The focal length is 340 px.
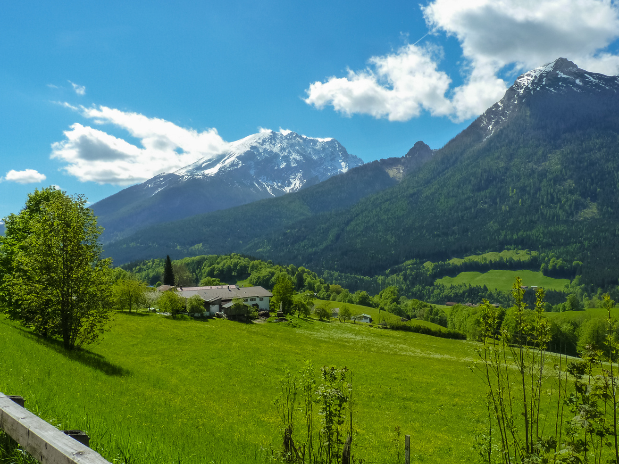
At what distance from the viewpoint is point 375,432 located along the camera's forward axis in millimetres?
21804

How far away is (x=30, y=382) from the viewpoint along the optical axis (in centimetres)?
1167

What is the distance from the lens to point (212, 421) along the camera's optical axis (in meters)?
18.0

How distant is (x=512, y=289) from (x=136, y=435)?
8.80 m

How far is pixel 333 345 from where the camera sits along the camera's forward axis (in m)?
63.2

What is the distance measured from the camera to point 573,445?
563cm

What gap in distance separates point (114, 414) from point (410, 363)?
47.4 metres

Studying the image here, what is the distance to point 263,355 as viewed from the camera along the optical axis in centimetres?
4411

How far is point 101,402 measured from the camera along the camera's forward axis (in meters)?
13.5

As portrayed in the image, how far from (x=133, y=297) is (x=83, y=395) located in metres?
69.0

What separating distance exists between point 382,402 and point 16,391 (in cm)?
2761

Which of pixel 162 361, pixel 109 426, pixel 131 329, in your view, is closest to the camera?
pixel 109 426

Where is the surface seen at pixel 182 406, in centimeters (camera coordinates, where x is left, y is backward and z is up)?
(721, -1970, -997)

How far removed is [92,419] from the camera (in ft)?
26.7

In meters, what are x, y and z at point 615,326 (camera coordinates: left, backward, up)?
(-6.14, -6.61, -1.90)

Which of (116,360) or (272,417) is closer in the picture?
(272,417)

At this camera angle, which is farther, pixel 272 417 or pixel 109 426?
pixel 272 417

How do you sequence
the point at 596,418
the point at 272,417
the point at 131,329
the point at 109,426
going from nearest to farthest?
the point at 596,418, the point at 109,426, the point at 272,417, the point at 131,329

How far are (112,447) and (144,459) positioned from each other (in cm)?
70

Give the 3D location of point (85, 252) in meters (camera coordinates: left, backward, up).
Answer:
(15.80, -24.32, -1.42)

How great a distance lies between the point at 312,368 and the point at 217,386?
67.7 feet

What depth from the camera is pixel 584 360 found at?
5982mm

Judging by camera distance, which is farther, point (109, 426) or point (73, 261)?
point (73, 261)
